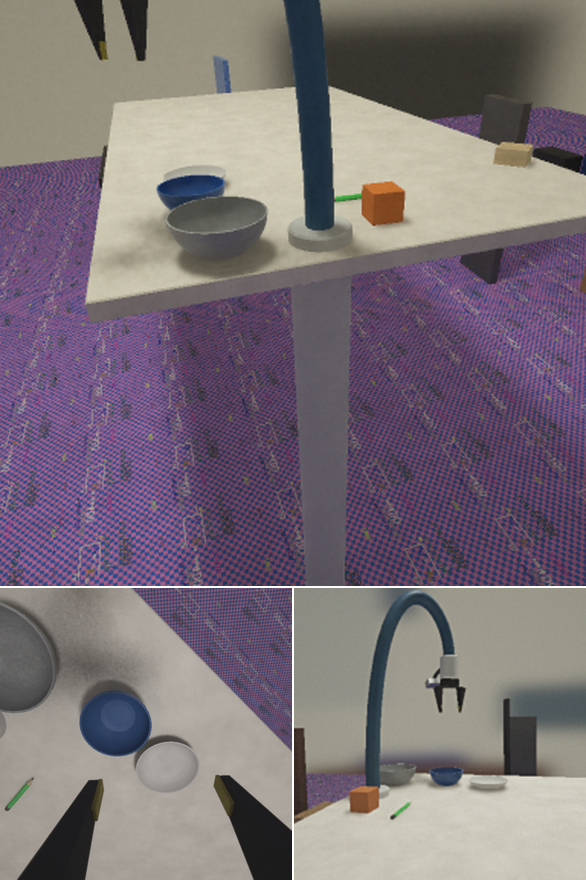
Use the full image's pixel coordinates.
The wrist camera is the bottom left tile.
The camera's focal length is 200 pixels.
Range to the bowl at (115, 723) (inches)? 13.7 inches
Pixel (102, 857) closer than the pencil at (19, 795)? no
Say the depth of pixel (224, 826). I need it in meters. 0.488 meters
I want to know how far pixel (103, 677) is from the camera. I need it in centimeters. 31.5 centimeters
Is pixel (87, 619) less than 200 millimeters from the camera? no
